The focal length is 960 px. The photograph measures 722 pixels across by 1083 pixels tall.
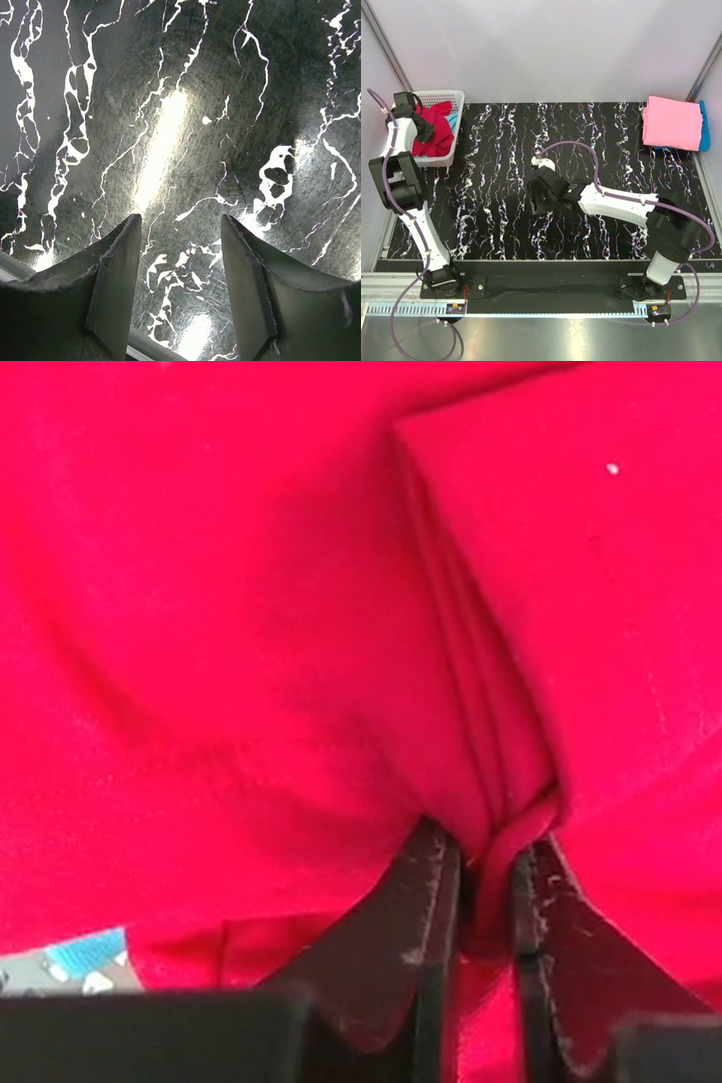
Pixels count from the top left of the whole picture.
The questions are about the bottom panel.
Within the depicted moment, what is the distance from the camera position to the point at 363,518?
5.21 inches

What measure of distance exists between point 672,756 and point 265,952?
0.07 m

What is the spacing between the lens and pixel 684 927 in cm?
15.1

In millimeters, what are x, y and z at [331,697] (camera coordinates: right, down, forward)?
(-4, -3, 135)

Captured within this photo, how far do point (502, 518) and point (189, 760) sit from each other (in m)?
0.06

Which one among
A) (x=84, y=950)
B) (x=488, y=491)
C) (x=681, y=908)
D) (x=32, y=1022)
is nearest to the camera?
(x=32, y=1022)

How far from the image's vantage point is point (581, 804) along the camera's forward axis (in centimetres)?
12.9

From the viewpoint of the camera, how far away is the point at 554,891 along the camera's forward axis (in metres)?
0.11

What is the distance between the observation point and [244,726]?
0.14 m

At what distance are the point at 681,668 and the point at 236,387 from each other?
71mm

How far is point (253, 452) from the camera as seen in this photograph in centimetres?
13.1

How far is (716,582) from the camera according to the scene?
131 mm

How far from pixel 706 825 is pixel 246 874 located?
7.0 cm

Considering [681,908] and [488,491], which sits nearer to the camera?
[488,491]

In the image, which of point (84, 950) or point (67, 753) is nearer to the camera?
point (67, 753)

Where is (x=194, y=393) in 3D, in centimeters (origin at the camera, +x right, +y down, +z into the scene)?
(-2.1, -4.3, 12.8)

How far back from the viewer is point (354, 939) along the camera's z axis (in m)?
0.10
